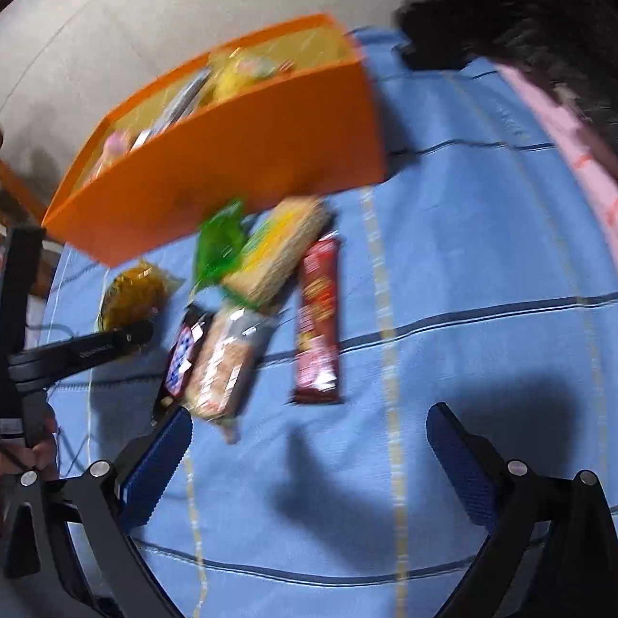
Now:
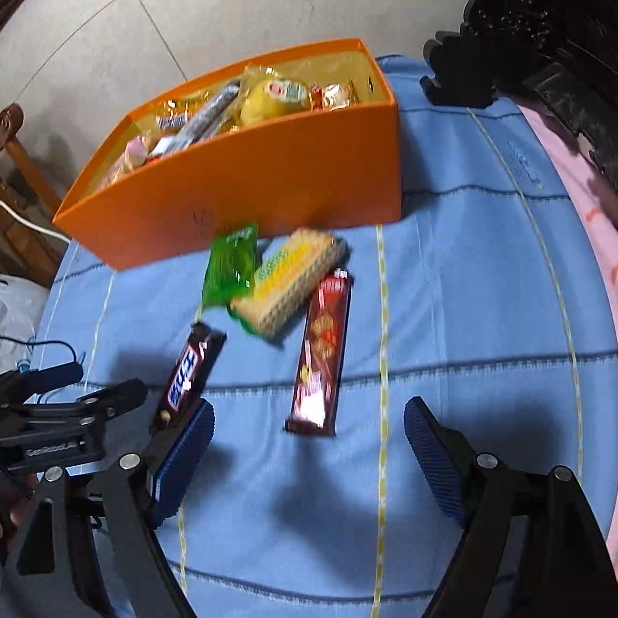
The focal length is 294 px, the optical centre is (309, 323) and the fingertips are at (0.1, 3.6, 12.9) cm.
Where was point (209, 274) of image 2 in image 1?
[199, 256]
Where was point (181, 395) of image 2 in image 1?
[179, 378]
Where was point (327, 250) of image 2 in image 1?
[313, 214]
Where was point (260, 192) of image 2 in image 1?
[240, 166]
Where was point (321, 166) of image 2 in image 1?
[297, 132]
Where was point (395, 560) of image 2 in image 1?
[418, 530]
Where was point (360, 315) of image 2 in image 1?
[353, 274]
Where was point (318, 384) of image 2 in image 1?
[318, 348]
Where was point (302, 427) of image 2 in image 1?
[306, 396]
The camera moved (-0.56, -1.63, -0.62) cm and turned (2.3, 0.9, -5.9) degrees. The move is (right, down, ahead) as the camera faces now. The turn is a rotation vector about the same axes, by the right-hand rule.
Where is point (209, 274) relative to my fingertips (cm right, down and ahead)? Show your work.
Match in image 1: (199, 256)
Lens distortion: too large to triangulate
Depth by eye ≈ 23.5 cm
Right of the camera ≈ -8.4 cm
Down from the camera ≈ -4.2 cm
From the fingertips = (right, down, depth) - fingertips = (-8.4, -4.2, 23.5) - (0.1, 3.6, 12.9) = (-8.5, -7.8, 10.6) cm
Between the fingers? no
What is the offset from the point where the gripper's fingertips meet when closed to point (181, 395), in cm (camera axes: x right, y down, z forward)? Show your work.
Match in image 1: (179, 378)
Lens distortion: too large to triangulate
Depth by eye ≈ 20.6 cm
Right of the camera ≈ -9.9 cm
Down from the camera ≈ 5.5 cm
From the fingertips = (right, down, depth) - fingertips = (-9.9, 5.5, 20.6) - (0.1, 3.6, 12.9) = (-10.0, 1.9, 7.7) cm
Between the fingers? no
